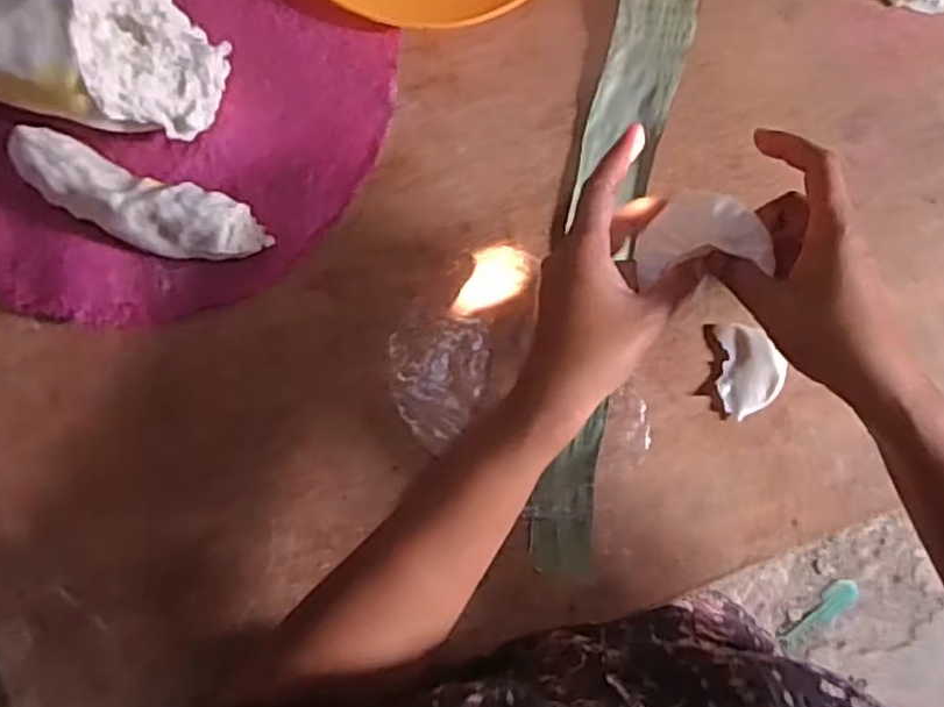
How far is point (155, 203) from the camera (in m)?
0.47
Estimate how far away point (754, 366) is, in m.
0.54
